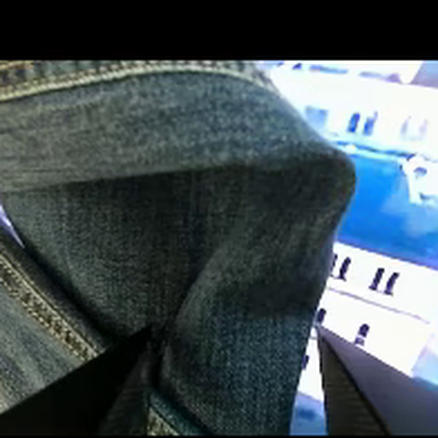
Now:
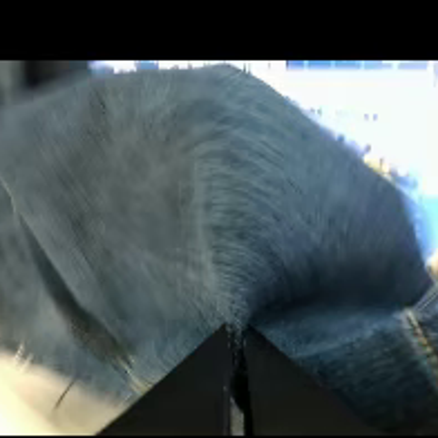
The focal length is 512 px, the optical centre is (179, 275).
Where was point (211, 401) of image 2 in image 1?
on the gripper
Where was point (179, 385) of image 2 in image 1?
on the gripper
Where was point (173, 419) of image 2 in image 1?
on the gripper
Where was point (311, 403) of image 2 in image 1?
on the gripper
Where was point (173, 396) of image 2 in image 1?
on the gripper
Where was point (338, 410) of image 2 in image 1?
on the gripper
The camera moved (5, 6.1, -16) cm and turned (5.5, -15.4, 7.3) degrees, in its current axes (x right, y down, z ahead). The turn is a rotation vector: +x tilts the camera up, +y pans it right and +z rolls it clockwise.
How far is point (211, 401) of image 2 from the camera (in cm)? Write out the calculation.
Same point in image 1: it moves with the camera, so can't triangulate
Depth by eye ≈ 11.1 cm
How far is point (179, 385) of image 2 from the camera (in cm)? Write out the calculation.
Same point in image 1: it moves with the camera, so can't triangulate
Depth by eye ≈ 11.9 cm
